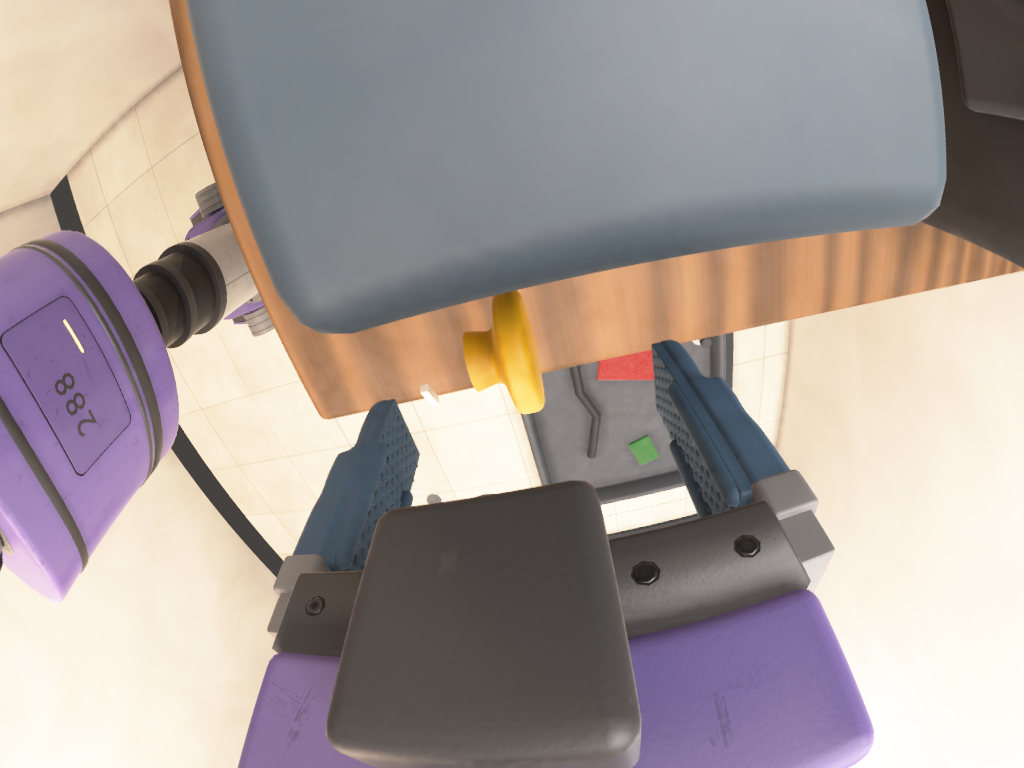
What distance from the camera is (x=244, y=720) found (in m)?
1.351

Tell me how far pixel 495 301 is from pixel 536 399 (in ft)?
0.132

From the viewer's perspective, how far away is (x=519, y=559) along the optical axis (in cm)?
4.6

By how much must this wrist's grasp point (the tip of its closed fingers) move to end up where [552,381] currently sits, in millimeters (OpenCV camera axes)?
(120, -15, 1172)

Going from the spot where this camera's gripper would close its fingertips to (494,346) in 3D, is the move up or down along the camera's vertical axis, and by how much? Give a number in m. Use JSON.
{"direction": "up", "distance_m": 0.021}

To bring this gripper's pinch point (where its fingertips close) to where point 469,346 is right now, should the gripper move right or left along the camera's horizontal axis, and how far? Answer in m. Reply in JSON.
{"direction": "left", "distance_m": 0.023}

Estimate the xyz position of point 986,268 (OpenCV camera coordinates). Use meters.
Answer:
(0.503, -0.122, 0.241)

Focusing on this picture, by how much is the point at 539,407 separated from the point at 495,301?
0.146 feet

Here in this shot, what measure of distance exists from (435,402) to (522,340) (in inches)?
2.69

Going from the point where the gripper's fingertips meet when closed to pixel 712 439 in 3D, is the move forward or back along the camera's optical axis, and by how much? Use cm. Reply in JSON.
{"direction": "back", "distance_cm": 6.0}

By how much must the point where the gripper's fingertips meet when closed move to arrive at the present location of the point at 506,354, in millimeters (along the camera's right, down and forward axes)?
(-8, -17, -6)

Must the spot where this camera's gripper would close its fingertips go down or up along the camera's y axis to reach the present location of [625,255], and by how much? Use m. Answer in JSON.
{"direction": "up", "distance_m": 0.022}

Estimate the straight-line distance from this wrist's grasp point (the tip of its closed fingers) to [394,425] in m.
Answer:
0.049

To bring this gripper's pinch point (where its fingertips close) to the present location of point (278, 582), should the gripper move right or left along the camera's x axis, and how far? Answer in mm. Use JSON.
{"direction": "left", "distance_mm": 62}

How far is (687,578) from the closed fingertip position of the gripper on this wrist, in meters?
0.104

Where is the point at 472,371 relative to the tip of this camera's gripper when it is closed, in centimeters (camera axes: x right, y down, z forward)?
(-2.1, -1.2, 1.0)

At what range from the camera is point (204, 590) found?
148.6 centimetres

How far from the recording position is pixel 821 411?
1117 mm

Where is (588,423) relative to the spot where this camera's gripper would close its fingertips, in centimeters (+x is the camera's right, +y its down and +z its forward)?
(24.9, 12.5, 125.6)

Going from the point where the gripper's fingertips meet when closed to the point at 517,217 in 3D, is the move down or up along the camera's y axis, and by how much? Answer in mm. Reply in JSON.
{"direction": "up", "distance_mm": 25}
